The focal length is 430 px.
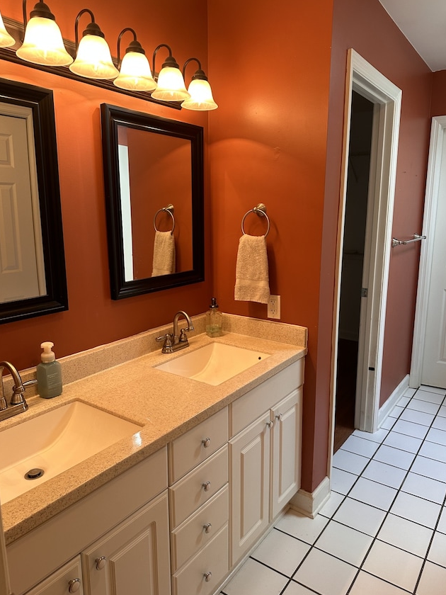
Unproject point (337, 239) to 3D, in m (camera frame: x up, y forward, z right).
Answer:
(0.27, 2.04, 0.54)

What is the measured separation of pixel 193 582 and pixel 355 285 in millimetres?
3648

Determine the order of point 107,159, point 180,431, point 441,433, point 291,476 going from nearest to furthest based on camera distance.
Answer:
point 180,431 → point 107,159 → point 291,476 → point 441,433

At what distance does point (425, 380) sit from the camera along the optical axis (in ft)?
11.9

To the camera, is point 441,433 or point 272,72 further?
point 441,433

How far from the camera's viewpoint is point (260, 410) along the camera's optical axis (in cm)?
176

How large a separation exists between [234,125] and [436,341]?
254 cm

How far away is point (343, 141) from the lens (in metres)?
1.97

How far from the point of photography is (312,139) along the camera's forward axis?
6.09 feet

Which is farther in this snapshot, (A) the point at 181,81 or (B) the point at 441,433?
(B) the point at 441,433

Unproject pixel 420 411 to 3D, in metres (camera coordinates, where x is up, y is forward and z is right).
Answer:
(-0.85, 3.20, 1.47)

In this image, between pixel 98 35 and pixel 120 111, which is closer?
pixel 98 35

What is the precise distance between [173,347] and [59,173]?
885 millimetres

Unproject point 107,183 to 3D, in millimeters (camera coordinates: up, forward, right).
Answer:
(448, 1675, -454)

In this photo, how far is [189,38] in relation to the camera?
6.58 ft

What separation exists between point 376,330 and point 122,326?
1672mm

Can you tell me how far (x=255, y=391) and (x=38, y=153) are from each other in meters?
1.17

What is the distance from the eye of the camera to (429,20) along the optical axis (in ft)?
7.74

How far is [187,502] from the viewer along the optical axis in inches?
55.5

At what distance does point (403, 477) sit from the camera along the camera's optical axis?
2.43 metres

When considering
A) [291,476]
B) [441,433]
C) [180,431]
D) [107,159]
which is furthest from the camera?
[441,433]

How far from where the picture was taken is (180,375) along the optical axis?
6.33 feet

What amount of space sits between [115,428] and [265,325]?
0.99 m
